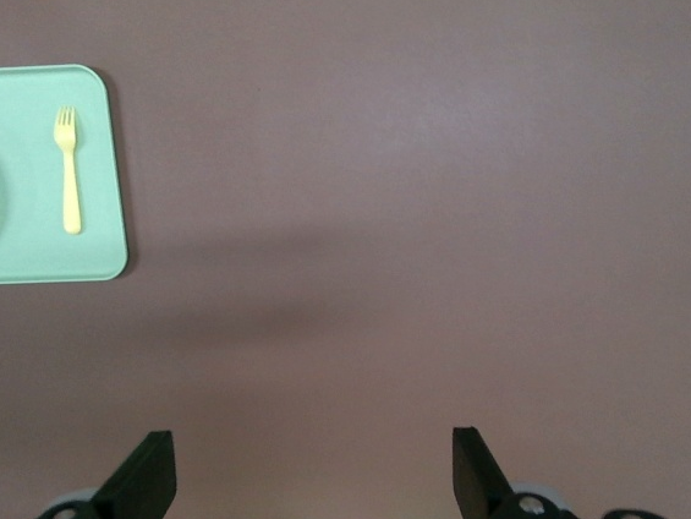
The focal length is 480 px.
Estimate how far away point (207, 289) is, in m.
0.619
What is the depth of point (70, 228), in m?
0.602
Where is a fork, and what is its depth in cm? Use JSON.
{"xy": [66, 116], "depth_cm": 57.5}
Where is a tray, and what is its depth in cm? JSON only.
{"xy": [4, 108], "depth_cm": 57.9}
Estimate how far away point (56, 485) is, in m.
0.693
